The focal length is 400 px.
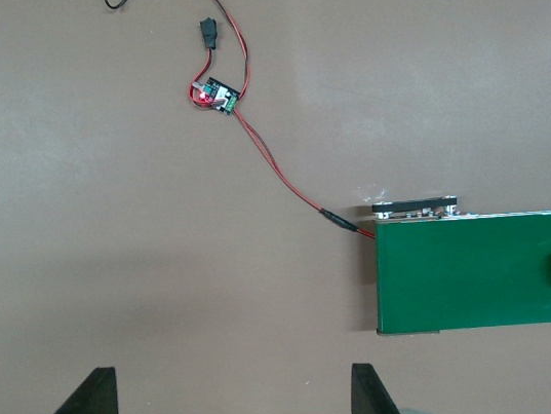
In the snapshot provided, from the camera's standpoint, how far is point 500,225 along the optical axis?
20.45 inches

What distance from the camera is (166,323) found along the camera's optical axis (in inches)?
23.26

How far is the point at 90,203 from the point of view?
57.4cm

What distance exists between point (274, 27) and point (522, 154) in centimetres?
39.6

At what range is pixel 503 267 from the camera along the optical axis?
52.3 centimetres

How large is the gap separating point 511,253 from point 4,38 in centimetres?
74.7

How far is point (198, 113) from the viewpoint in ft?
1.857

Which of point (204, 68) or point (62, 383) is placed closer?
point (204, 68)

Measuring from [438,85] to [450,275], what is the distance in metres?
0.264

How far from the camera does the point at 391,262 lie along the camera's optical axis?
0.523 m

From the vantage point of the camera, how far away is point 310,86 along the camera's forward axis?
567 millimetres

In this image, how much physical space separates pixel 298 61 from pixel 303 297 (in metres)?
0.340

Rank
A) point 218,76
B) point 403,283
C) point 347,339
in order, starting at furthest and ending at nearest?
point 347,339 → point 218,76 → point 403,283

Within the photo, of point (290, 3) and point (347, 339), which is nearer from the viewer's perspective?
point (290, 3)

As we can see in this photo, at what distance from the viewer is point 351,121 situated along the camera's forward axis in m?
0.573

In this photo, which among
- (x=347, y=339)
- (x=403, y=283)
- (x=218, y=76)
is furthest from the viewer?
(x=347, y=339)

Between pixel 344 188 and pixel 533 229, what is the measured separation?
0.813ft

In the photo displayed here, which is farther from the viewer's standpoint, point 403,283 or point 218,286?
point 218,286

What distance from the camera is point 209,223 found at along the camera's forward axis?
580 mm

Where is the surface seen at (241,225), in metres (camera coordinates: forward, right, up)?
(0.582, -0.050, -0.027)

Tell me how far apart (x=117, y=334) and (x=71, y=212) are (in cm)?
19.7

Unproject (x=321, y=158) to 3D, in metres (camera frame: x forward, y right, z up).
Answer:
(0.576, 0.066, 0.069)

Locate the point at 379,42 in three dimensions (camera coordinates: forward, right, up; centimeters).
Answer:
(56.3, 14.3, 22.7)
